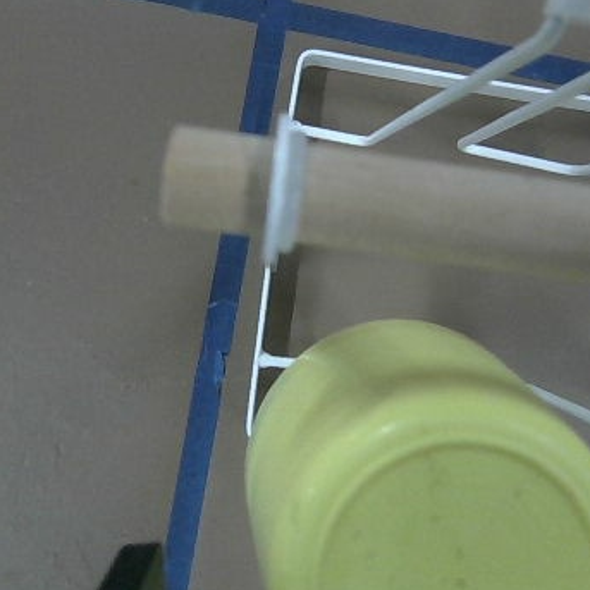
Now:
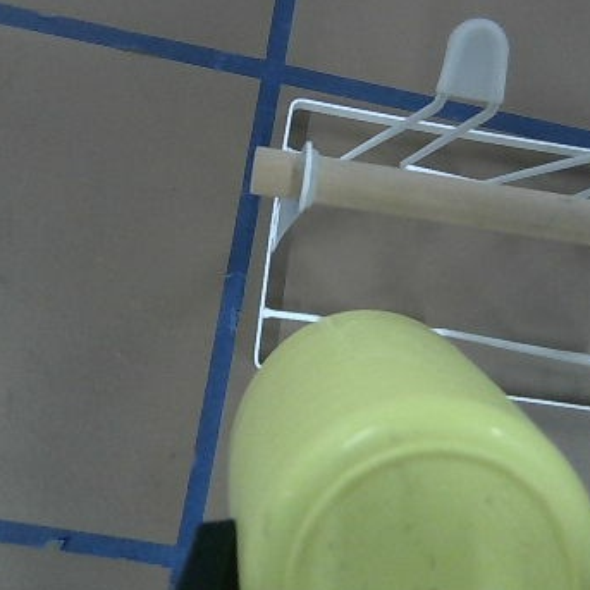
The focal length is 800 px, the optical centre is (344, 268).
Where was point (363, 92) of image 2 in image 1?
[404, 41]
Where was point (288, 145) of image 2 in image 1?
[294, 118]
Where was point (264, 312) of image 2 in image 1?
[260, 358]
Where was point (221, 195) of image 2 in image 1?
hidden
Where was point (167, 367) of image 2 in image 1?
[126, 435]
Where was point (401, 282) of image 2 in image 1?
[458, 314]
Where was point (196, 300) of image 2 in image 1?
[167, 340]
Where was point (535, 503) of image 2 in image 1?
moved
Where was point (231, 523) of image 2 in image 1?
on the gripper
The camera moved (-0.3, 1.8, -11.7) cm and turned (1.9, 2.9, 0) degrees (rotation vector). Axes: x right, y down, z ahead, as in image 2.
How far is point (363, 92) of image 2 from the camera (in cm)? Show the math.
In image 1: (404, 41)
Lens distortion: small
Corrected for the turn = (404, 41) rotated by (-1.9, -2.9, 0) degrees = (363, 70)
Disparity in y = 70 − 92 = -22 px
Pixels from centre = 70 − 268 = -198 px
Depth = (focal length × move down − pixels from centre × move ahead) / disparity = (800 × 1.8 − (-198) × (-11.7)) / (-22) = (1440 − 2316.6) / (-22) = -876.6 / (-22) = 39.8 cm
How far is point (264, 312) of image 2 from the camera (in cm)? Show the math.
In image 1: (260, 358)
Lens distortion: small
Corrected for the turn = (260, 358) rotated by (-1.9, -2.9, 0) degrees = (218, 386)
Disparity in y = 386 − 312 = 74 px
Pixels from centre = 386 − 268 = 118 px
Depth = (focal length × move down − pixels from centre × move ahead) / disparity = (800 × 1.8 − 118 × (-11.7)) / 74 = (1440 − (-1380.6)) / 74 = 2820.6 / 74 = 38.1 cm
